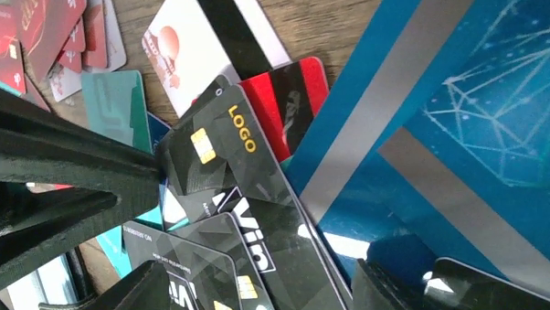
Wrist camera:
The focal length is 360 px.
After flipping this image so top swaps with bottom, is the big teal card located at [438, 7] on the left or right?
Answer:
right
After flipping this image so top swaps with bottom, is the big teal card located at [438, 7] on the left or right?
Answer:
right
